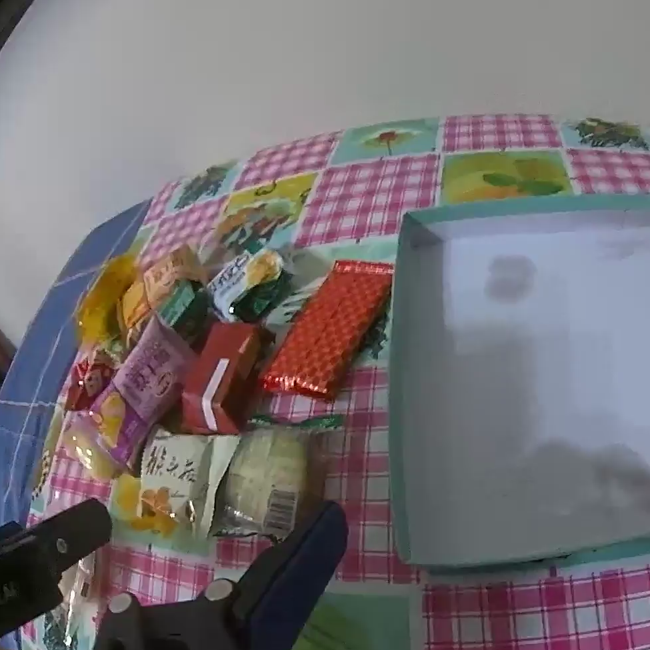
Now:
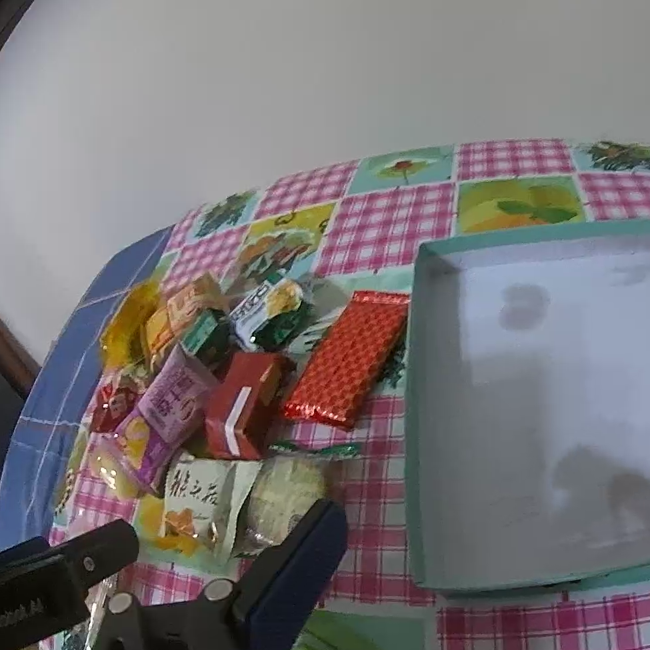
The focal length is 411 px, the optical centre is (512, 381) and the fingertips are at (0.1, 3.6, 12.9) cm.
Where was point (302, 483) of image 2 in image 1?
[282, 457]
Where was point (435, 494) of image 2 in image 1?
[419, 467]
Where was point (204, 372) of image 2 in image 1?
[181, 344]
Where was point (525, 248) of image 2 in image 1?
[512, 220]
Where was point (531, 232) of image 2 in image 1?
[517, 204]
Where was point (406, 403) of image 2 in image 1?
[389, 374]
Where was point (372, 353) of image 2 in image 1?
[354, 322]
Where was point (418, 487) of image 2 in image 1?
[402, 460]
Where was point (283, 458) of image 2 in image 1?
[261, 432]
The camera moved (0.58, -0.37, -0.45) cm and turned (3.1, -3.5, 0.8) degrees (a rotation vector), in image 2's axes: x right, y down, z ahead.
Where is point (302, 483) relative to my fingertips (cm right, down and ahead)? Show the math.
In image 1: (282, 457)
Lens distortion: too large to triangulate
Depth ≈ 18.9 cm
Right of the camera ≈ -10.9 cm
Down from the camera ≈ 5.3 cm
Offset = (right, down, depth) − fingertips = (-10.9, 5.3, 18.9) − (0.1, 3.6, 12.9) = (-11.0, 1.7, 6.0) cm
Between the fingers? no
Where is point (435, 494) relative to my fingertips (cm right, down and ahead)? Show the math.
In image 1: (419, 467)
Lens distortion: small
Corrected for the turn = (419, 467) rotated by (-3.1, 3.5, -0.8) degrees = (445, 490)
Shift in x = 445 − 435 = 10 px
Pixels from centre = 445 − 512 = -67 px
Depth = (focal length × move right − pixels from centre × move ahead) ÷ shift = (411 × 0.58 − (-67) × (-0.45)) ÷ 10 = (238.38 − 30.15) ÷ 10 = 208.23 ÷ 10 = 20.8 cm
Right of the camera ≈ -4.1 cm
Down from the camera ≈ 5.9 cm
Offset = (right, down, depth) − fingertips = (-4.1, 5.9, 20.8) − (0.1, 3.6, 12.9) = (-4.2, 2.3, 7.9) cm
Between the fingers? no
